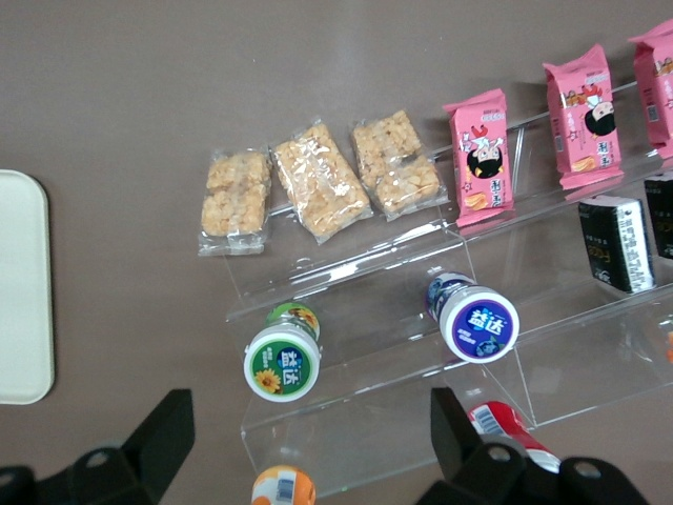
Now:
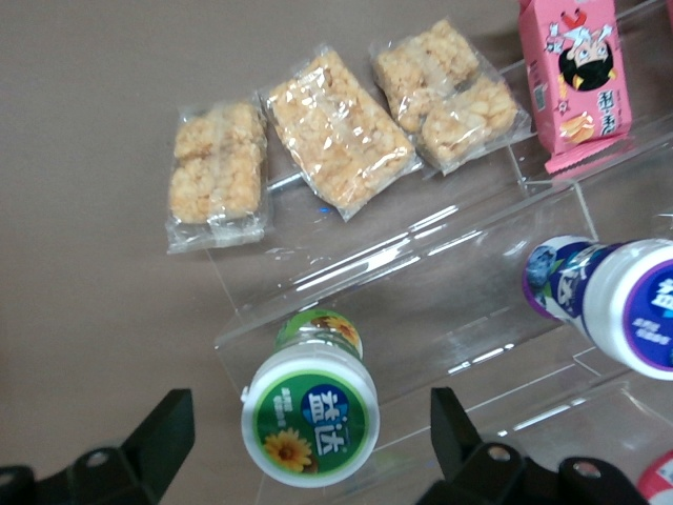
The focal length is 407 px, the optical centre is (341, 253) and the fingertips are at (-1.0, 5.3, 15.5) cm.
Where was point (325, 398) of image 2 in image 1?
[290, 354]
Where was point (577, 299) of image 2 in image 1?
[439, 314]
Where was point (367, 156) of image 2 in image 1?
[337, 203]
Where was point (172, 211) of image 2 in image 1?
[203, 227]
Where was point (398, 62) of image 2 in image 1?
[366, 138]
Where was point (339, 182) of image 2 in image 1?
[317, 218]
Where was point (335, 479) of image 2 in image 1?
[291, 398]
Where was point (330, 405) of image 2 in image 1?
[292, 359]
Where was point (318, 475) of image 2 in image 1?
[282, 395]
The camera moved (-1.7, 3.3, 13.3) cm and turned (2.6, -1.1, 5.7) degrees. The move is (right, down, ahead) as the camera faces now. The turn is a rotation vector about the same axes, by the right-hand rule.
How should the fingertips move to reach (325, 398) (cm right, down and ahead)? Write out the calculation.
Match in image 1: (290, 354)
Lens distortion: small
With the camera's turn undone = (290, 354) rotated by (-2.6, 1.1, -5.7) degrees = (309, 378)
Parallax in y = 378 - 398 = -20 px
Pixels from centre = 378 - 253 = 125 px
Depth = (focal length · move down - pixels from centre · move ahead) / parallax = (407 · 3.3 - 125 · 13.3) / (-20) = (1343.1 - 1662.5) / (-20) = -319.4 / (-20) = 16.0 cm
Right of the camera = (x - centre x) · depth / focal length = (325 - 341) · 16.0 / 407 = -0.6 cm
Down from the camera = (y - centre y) · depth / focal length = (398 - 253) · 16.0 / 407 = 5.7 cm
Offset = (right, down, depth) - fingertips = (-0.6, 5.7, 16.0) - (-1.0, 5.3, 15.5) = (0.4, 0.4, 0.5) cm
Between the fingers? yes
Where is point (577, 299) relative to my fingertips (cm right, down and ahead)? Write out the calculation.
Match in image 1: (439, 314)
Lens distortion: small
With the camera's turn undone = (439, 314) rotated by (-2.6, 1.1, -5.7) degrees = (455, 323)
Parallax in x = 455 - 577 = -122 px
Pixels from centre = 455 - 341 = 114 px
Depth = (focal length · move right - pixels from centre · move ahead) / parallax = (407 · (-1.7) - 114 · 13.3) / (-122) = (-691.9 - 1516.2) / (-122) = -2208.1 / (-122) = 18.1 cm
Right of the camera = (x - centre x) · depth / focal length = (577 - 341) · 18.1 / 407 = 10.5 cm
Down from the camera = (y - centre y) · depth / focal length = (299 - 253) · 18.1 / 407 = 2.0 cm
Offset = (right, down, depth) - fingertips = (10.5, 2.0, 18.1) - (-1.0, 5.3, 15.5) = (11.5, -3.3, 2.6) cm
Between the fingers? no
